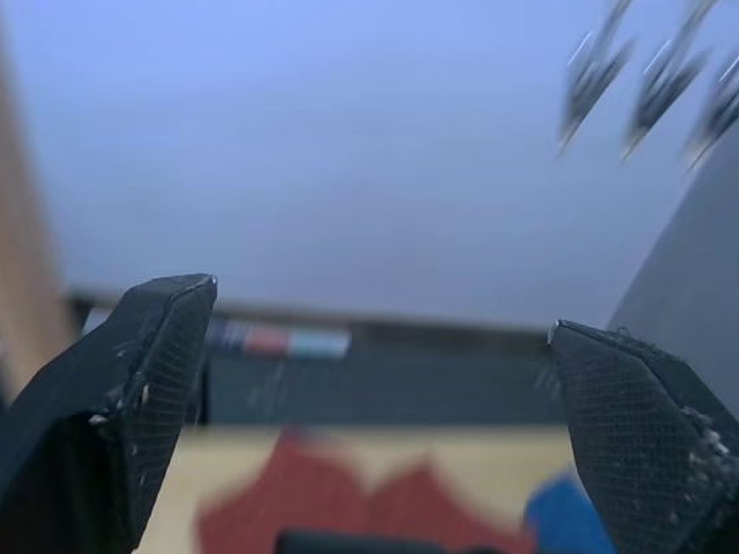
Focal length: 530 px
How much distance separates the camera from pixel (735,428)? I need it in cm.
Looks like 6.8 centimeters.
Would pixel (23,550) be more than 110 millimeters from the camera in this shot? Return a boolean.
false
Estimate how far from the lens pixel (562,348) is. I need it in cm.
Estimated at 10.6 centimeters.
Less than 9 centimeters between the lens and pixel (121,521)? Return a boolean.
true
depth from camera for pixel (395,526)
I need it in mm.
304 millimeters from the camera.
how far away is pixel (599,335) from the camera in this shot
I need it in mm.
Maybe 95 millimeters.
